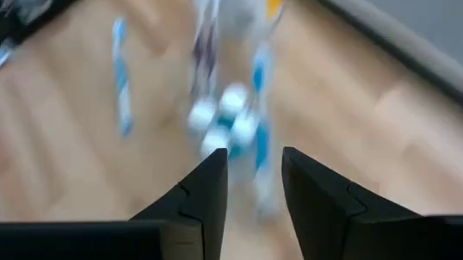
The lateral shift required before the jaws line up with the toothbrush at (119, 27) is 188 millimetres to the left.
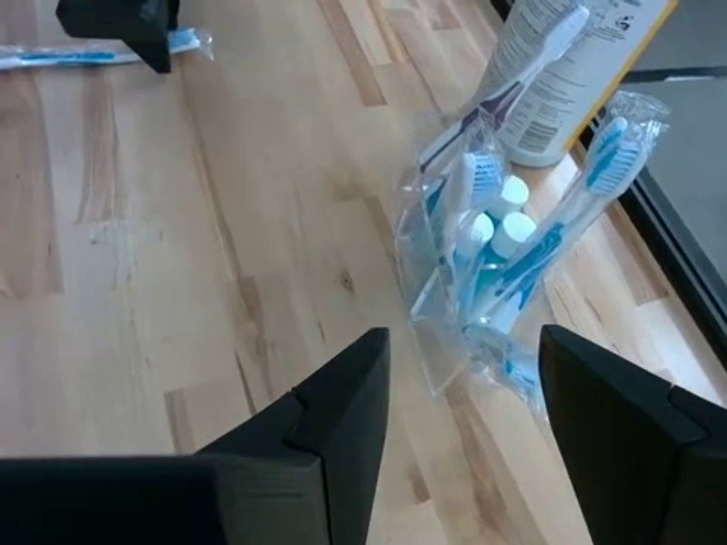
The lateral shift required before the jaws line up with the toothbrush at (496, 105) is 34 millimetres to the right.
